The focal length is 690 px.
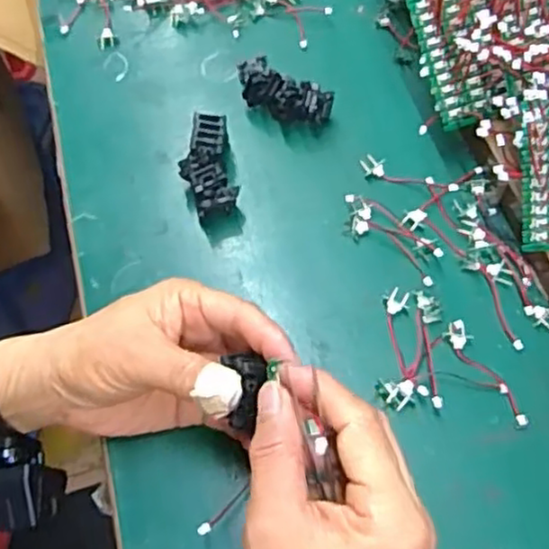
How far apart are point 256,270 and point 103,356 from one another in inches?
4.65

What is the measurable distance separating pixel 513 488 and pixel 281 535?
15.2 centimetres

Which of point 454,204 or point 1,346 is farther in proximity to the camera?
point 454,204

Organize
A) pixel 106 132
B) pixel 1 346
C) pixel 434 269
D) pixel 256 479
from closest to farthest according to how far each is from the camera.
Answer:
1. pixel 256 479
2. pixel 1 346
3. pixel 434 269
4. pixel 106 132

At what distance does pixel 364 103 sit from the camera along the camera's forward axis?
0.462 metres

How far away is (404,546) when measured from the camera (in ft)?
0.817

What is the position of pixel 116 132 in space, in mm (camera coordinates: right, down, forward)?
(-106, -96, 465)

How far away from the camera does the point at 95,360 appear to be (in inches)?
12.86

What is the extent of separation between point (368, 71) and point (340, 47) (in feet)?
0.104

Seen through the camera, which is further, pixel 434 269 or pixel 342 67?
pixel 342 67

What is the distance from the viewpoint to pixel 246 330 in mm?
324

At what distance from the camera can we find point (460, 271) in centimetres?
40.1

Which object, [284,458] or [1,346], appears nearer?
[284,458]

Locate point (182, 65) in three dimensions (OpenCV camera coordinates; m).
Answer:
(-0.066, -0.151, 0.490)

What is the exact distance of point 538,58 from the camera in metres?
0.350

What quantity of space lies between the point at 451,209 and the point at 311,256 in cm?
9.1

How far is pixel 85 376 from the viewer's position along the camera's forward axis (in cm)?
33.1

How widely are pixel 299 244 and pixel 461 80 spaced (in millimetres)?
138

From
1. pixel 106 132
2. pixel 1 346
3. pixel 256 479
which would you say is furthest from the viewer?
pixel 106 132

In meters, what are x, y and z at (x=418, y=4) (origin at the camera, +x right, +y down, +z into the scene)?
(0.086, -0.161, 0.395)

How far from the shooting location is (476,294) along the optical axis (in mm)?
394

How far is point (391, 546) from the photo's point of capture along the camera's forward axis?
24.9 centimetres

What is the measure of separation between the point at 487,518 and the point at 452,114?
22.5 cm
